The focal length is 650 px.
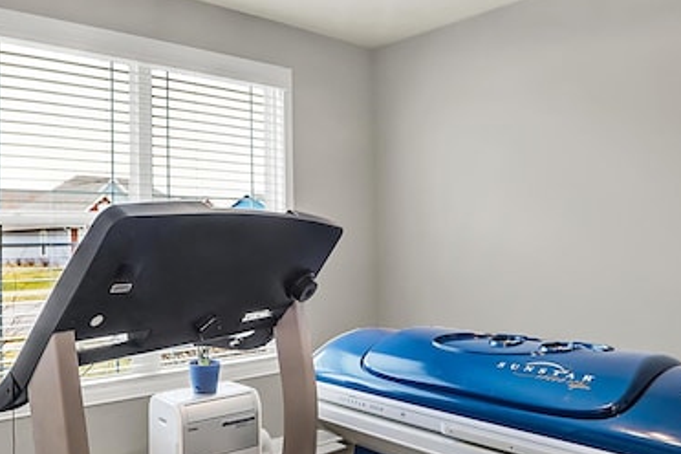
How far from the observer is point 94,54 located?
3.27 meters

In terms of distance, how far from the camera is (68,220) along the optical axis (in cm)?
316

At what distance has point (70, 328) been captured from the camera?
3.92 ft

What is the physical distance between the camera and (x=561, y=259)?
3.51 m

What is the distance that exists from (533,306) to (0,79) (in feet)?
9.52

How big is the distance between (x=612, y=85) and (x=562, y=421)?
188cm

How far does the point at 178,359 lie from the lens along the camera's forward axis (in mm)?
3585

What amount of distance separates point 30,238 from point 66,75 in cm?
81

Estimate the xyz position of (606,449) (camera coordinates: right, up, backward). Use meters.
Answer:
(0.87, -0.73, -2.10)

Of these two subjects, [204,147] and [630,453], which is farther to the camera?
[204,147]

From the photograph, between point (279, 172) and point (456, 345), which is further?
point (279, 172)

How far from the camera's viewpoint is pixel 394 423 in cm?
277

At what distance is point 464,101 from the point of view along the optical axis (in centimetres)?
404

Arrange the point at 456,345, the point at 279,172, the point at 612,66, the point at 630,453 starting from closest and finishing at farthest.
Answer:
the point at 630,453 → the point at 456,345 → the point at 612,66 → the point at 279,172

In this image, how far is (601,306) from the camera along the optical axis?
3.33m

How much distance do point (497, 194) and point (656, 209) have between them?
905 mm

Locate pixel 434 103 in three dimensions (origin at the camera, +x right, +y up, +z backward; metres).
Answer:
(0.59, 0.77, -4.20)

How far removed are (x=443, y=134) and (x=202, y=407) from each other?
7.33 feet

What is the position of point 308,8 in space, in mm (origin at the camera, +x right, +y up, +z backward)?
(-185, 1235, -3837)

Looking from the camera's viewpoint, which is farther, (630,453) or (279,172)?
(279,172)

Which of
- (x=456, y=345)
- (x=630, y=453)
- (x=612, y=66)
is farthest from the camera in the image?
(x=612, y=66)

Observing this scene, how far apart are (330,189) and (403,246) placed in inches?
24.1

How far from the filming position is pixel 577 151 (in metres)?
3.48
